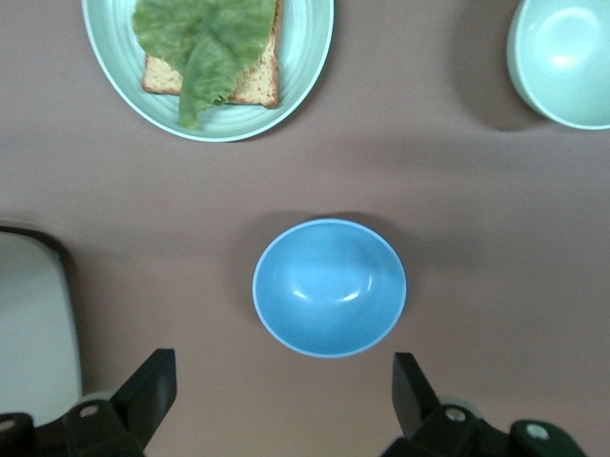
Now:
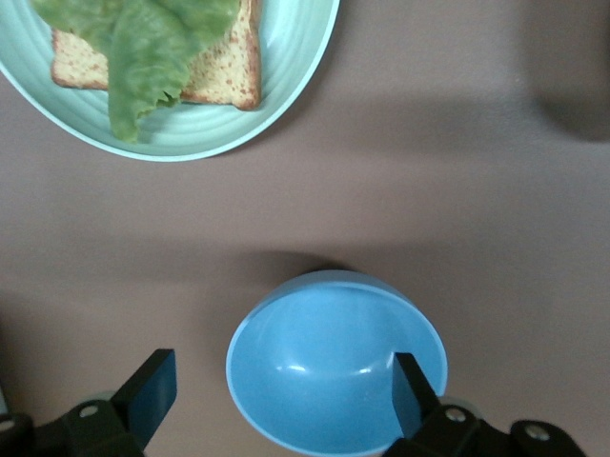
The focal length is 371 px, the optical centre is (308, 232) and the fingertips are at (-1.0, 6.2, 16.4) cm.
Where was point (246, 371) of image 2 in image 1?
[266, 292]
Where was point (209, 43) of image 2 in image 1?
[248, 64]
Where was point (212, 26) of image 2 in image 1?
[250, 53]
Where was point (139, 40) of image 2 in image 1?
[206, 62]
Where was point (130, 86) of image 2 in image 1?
[196, 91]
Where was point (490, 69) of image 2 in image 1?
[431, 82]
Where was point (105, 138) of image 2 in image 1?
[173, 126]
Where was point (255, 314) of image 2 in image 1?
[272, 248]
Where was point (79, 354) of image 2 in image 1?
[135, 295]
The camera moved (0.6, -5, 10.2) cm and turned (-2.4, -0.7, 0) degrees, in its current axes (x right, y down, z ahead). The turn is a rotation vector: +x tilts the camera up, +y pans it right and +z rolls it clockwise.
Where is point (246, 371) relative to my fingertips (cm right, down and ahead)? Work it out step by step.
Match in image 1: (266, 292)
Lens distortion: small
Corrected for the turn = (266, 292) rotated by (2.4, 0.7, 0) degrees = (271, 276)
Disparity in y = 276 - 371 = -95 px
Pixels from centre = 276 - 232 = 44 px
Depth = (focal length * move down - pixels from centre * move ahead) / disparity = (371 * (-5) - 44 * 10.2) / (-95) = (-1855 - 448.8) / (-95) = -2303.8 / (-95) = 24.3 cm
Right of the camera = (x - centre x) * depth / focal length = (246 - 308) * 24.3 / 371 = -4.1 cm
Down from the camera = (y - centre y) * depth / focal length = (371 - 232) * 24.3 / 371 = 9.1 cm
Offset = (right, down, depth) - fingertips = (-4.1, 9.1, 24.3) - (-1.0, 6.2, 16.4) = (-3.1, 2.9, 7.9) cm
Would the fingertips close on that exact spot? no
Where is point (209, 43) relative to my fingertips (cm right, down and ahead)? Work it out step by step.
Match in image 1: (248, 64)
Lens distortion: small
Corrected for the turn = (248, 64) rotated by (2.4, 0.7, 0) degrees = (251, 45)
Disparity in x = 251 - 209 = 42 px
Pixels from centre = 251 - 308 = -57 px
Depth = (focal length * move right - pixels from centre * move ahead) / disparity = (371 * 0.6 - (-57) * 10.2) / 42 = (222.6 - (-581.4)) / 42 = 804 / 42 = 19.1 cm
Right of the camera: about -5.1 cm
Down from the camera: about -9.9 cm
Offset = (right, down, depth) - fingertips = (-5.1, -9.9, 19.1) - (-1.0, 6.2, 16.4) = (-4.1, -16.1, 2.7) cm
Would the fingertips close on that exact spot? no
